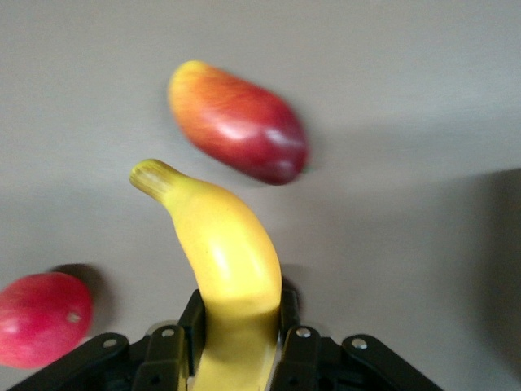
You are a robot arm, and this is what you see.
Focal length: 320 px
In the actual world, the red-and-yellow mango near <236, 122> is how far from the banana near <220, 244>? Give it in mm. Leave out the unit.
108
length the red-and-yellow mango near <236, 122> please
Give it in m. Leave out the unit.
0.115
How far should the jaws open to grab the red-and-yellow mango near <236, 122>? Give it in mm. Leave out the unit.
60
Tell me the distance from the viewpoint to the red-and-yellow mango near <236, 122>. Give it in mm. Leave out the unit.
216
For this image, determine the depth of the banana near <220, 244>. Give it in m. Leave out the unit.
0.137
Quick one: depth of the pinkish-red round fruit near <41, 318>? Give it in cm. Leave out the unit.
24.2
